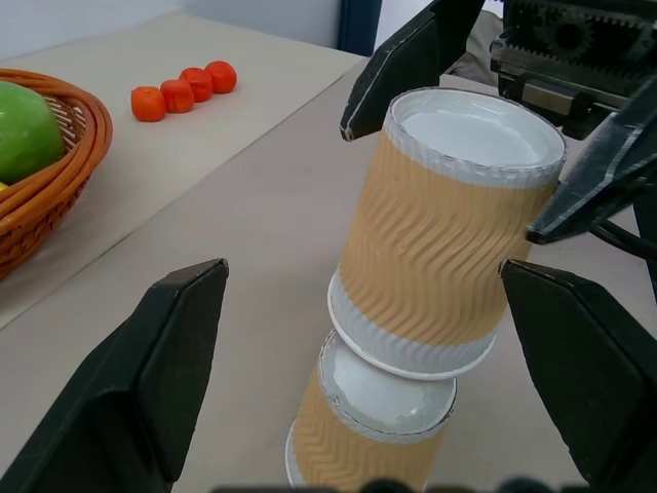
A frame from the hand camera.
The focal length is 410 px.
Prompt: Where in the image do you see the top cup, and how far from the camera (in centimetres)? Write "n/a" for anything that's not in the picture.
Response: x=451, y=235, 11.4 centimetres

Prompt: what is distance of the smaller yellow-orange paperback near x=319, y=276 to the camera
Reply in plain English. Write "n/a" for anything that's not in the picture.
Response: n/a

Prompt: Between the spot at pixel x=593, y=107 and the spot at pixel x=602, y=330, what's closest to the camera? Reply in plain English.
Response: That would be the spot at pixel x=602, y=330.

